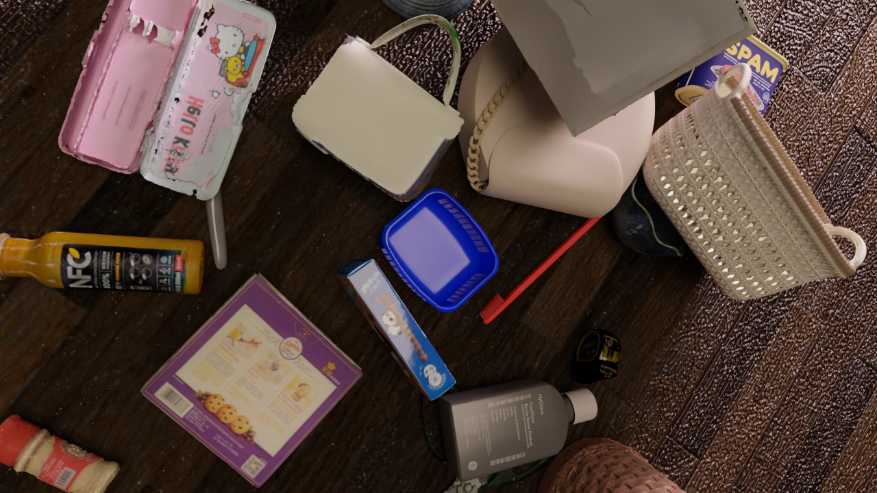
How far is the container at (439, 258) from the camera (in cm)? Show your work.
Opposite edges: (402, 210), (476, 292)
Actual span ≈ 11.8 cm
Span in the image = √((476 − 402)² + (292 − 210)²) = 110 px
Focal length ≈ 630 px
Distance = focal length × actual span ÷ span in the image = 630 × 11.8 ÷ 110 = 67.6 cm
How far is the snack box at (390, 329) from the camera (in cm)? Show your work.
Opposite edges: (351, 262), (442, 395)
Actual span ≈ 16.5 cm
Span in the image = √((442 − 351)² + (395 − 262)²) = 161 px
Distance = focal length × actual span ÷ span in the image = 630 × 16.5 ÷ 161 = 64.6 cm
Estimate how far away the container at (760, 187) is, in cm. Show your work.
Opposite edges: (719, 77), (848, 277)
Actual span ≈ 26.6 cm
Span in the image = √((848 − 719)² + (277 − 77)²) = 238 px
Distance = focal length × actual span ÷ span in the image = 630 × 26.6 ÷ 238 = 70.4 cm
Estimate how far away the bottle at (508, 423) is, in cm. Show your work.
Opposite edges: (443, 440), (598, 408)
Actual span ≈ 17.3 cm
Span in the image = √((598 − 443)² + (440 − 408)²) = 158 px
Distance = focal length × actual span ÷ span in the image = 630 × 17.3 ÷ 158 = 69.0 cm
